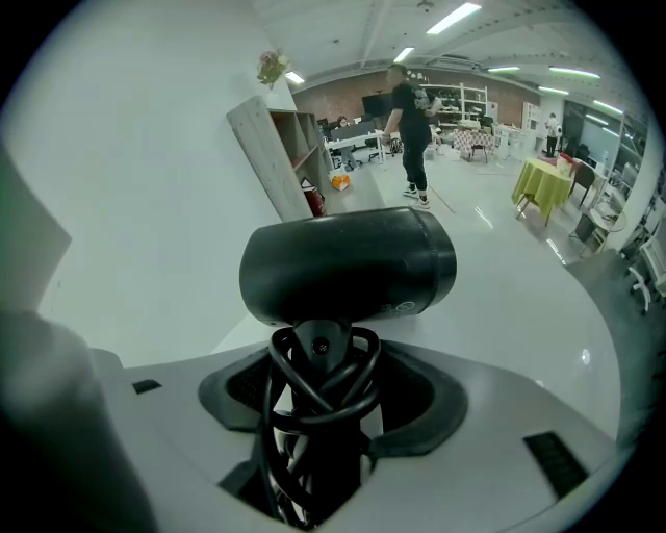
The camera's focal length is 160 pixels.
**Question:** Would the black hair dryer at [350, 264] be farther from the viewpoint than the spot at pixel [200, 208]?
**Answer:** No.

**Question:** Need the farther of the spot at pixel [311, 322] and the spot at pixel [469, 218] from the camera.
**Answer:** spot at pixel [469, 218]

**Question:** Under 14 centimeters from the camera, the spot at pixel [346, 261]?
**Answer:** Yes.

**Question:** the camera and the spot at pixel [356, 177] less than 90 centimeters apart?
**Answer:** No.

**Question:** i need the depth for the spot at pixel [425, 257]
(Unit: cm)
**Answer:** 7.4

